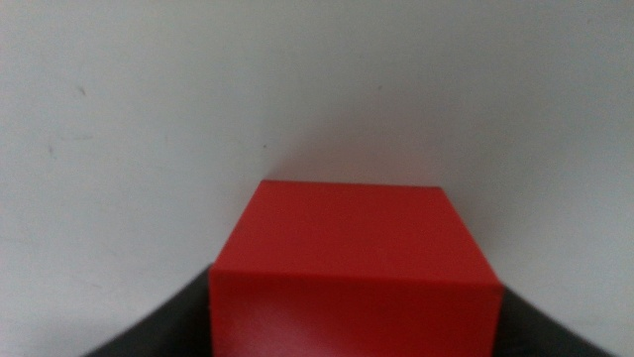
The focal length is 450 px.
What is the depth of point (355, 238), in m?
0.098
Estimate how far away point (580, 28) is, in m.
0.112
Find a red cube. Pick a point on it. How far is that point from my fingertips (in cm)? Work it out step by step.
Where the fingertips would meet: pixel (342, 297), depth ≈ 11.9 cm
Red cube: pixel (353, 276), depth ≈ 8.4 cm
Forward = object depth - fingertip depth = 8.4 - 11.9 = -3.5 cm
Right of the fingertips ≈ 0.0 cm
Down from the fingertips ≈ -1.3 cm
Total distance = √(forward² + right² + down²) = √((-3.5)² + 0.0² + (-1.3)²) = 3.7 cm
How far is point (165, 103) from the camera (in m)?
0.124
